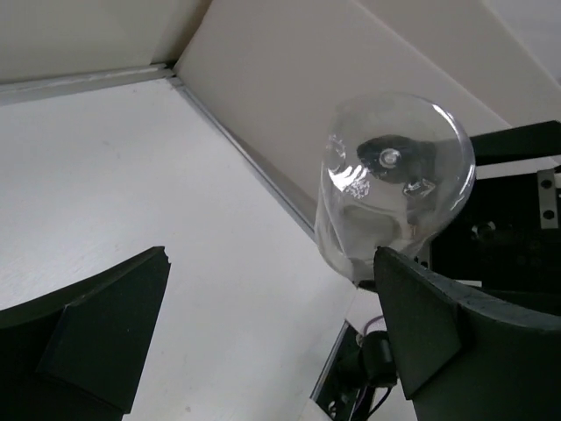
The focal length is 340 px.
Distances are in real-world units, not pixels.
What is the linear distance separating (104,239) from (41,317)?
0.498m

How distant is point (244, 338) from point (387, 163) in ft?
1.654

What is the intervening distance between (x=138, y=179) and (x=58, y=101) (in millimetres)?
197

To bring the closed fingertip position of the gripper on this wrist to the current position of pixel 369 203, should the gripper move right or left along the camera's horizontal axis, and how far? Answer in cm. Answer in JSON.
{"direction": "right", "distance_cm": 4.1}

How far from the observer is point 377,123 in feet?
0.480

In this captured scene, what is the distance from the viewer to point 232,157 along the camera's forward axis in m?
0.814

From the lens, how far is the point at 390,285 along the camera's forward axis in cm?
12.7

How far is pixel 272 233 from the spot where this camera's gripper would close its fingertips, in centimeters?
61.0

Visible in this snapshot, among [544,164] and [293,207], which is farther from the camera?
[293,207]

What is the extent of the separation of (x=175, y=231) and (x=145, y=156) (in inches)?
6.60

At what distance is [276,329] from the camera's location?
628 millimetres

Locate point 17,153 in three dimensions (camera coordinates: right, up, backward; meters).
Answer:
(-0.399, 0.093, -0.511)

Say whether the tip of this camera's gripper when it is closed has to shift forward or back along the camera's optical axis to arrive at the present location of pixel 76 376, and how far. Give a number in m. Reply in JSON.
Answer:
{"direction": "back", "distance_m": 0.065}

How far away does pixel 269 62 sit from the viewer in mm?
795

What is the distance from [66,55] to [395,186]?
0.723 metres

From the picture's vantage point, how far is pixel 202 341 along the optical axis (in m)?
0.531

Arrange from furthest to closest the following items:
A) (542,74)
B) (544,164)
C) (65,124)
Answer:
(542,74) → (65,124) → (544,164)

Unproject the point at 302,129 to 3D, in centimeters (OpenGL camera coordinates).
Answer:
(4.8, 20.7, -82.7)

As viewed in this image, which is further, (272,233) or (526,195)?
(272,233)

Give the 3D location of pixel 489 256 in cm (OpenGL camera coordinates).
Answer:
(14.0, -2.8, -23.1)

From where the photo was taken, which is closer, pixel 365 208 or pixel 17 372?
pixel 17 372

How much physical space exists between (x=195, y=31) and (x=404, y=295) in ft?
2.963

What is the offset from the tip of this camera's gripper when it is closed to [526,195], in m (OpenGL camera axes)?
(0.169, 0.030, -0.077)

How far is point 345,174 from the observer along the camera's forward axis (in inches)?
5.65

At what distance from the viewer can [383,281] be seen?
0.136 m

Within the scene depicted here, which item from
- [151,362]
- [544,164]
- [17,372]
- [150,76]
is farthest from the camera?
[150,76]

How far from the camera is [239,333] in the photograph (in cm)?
57.8
